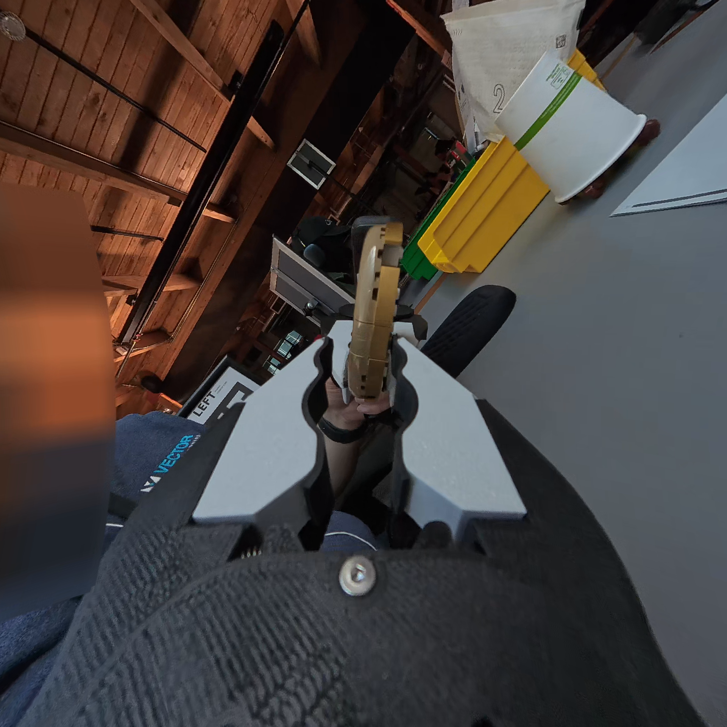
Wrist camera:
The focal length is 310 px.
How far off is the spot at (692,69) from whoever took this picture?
29.8 cm
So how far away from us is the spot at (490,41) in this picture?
45.4 cm
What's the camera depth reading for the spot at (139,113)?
280.5 cm
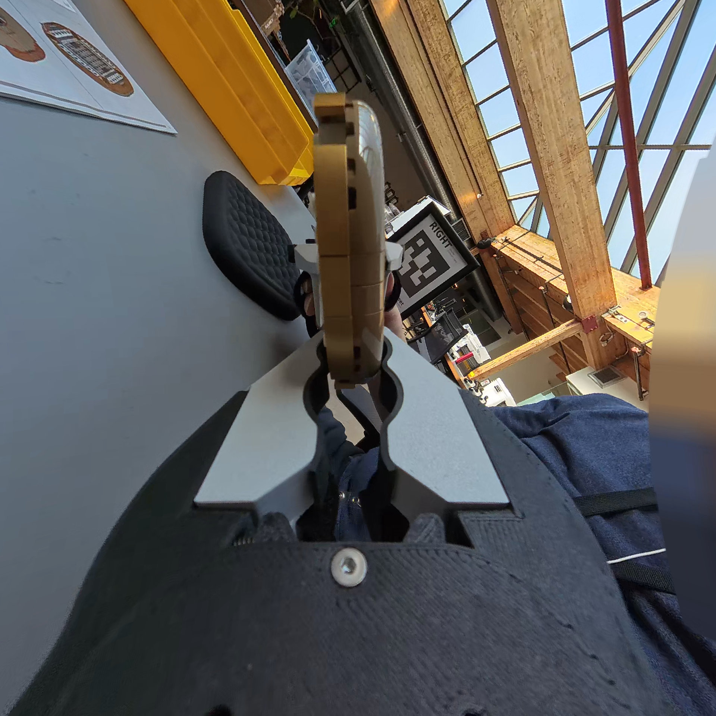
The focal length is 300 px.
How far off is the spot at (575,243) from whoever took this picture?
449.6 cm
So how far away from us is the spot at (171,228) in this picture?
23.3 cm
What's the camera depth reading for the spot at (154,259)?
19.9 cm
